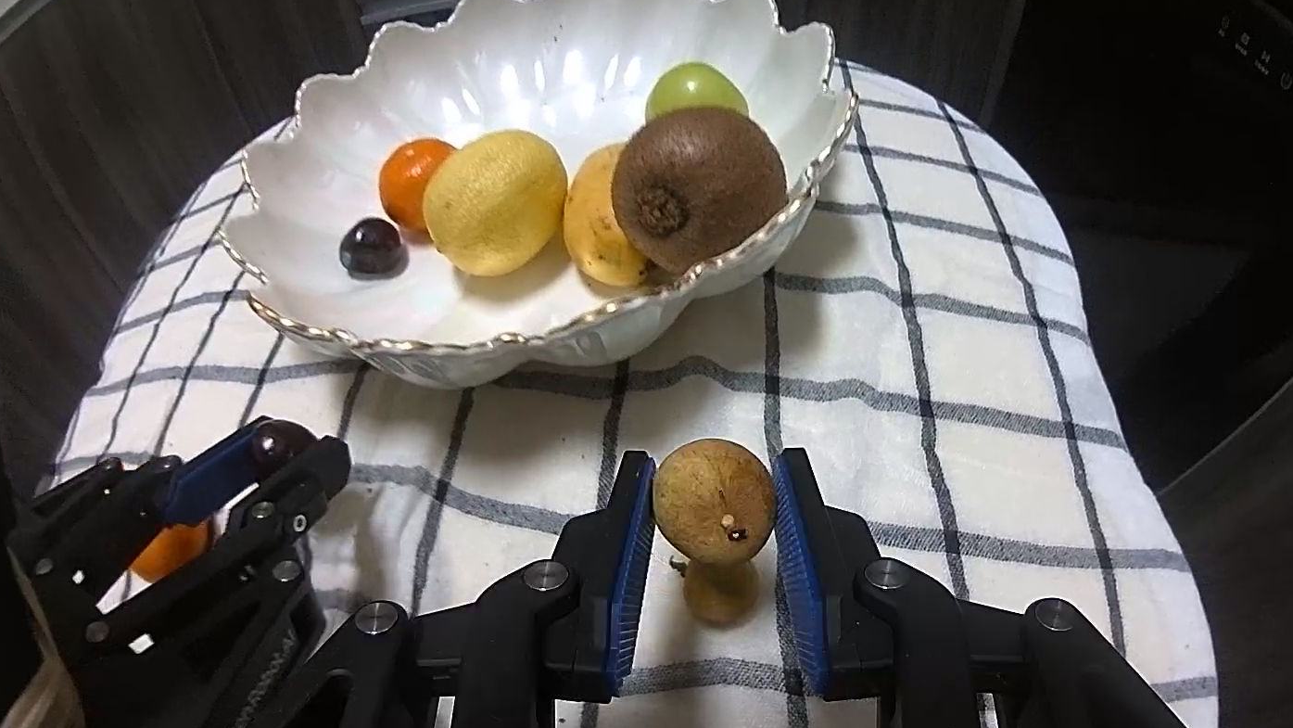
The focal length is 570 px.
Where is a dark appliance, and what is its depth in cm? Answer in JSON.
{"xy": [1148, 95], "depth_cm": 39.4}
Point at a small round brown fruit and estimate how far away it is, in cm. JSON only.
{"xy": [701, 178], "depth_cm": 16.1}
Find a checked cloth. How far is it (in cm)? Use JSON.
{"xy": [917, 341], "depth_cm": 21.6}
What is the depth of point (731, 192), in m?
0.163
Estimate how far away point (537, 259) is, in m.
0.235
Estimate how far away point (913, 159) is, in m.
0.291
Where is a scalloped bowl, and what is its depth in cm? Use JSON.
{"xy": [566, 61], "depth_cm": 32.1}
